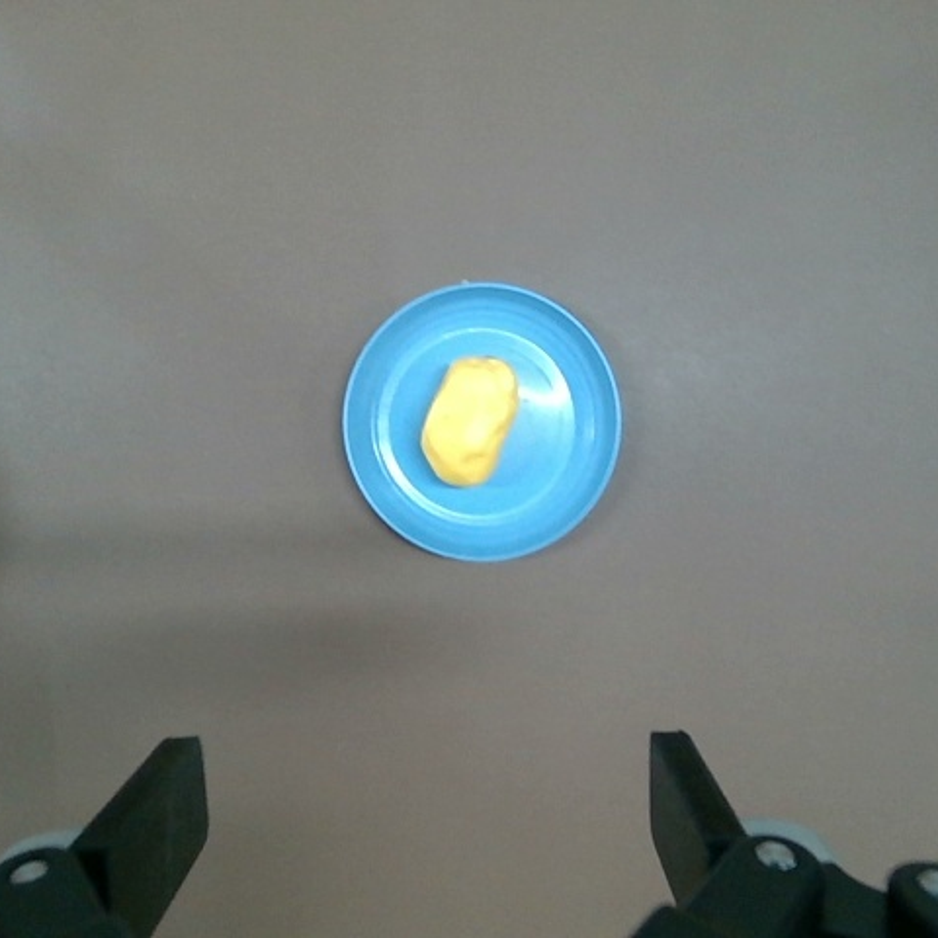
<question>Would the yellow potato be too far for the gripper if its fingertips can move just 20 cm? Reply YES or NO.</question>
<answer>YES.</answer>
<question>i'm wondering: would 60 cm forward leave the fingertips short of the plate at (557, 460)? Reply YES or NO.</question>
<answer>NO.</answer>
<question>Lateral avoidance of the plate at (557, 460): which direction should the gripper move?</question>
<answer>Left.</answer>
